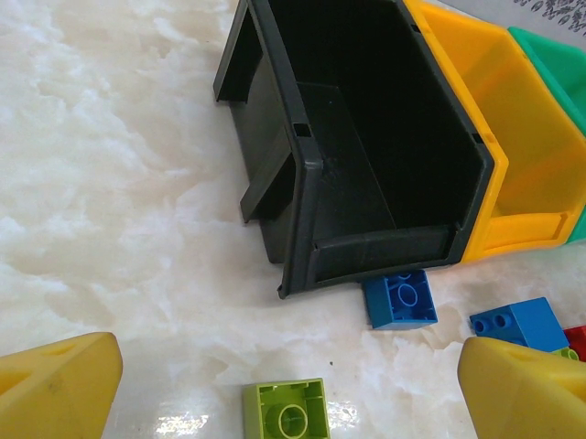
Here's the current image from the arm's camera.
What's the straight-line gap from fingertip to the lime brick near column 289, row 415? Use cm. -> Around 8.2 cm.
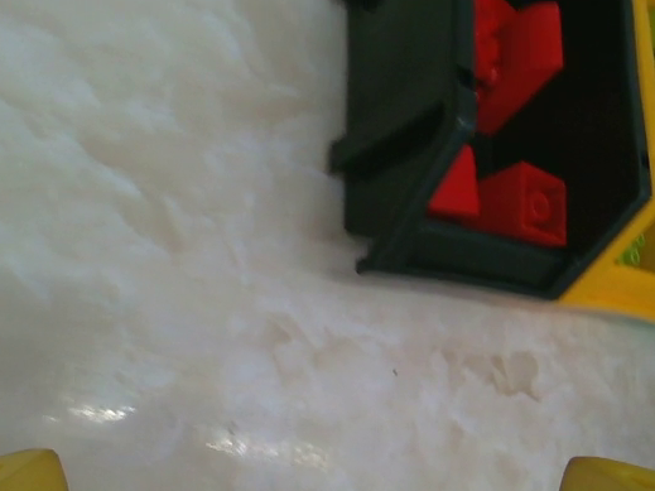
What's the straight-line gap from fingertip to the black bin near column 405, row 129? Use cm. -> Around 13.4 cm.
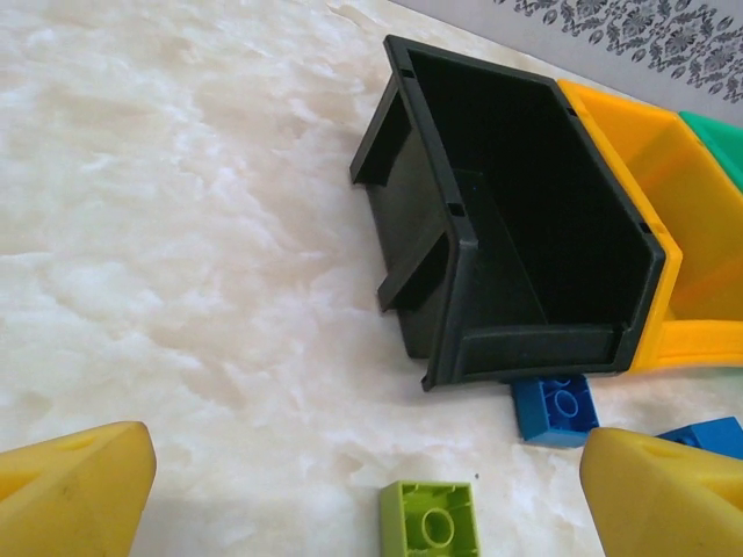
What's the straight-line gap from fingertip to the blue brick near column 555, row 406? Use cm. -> Around 16.0 cm.
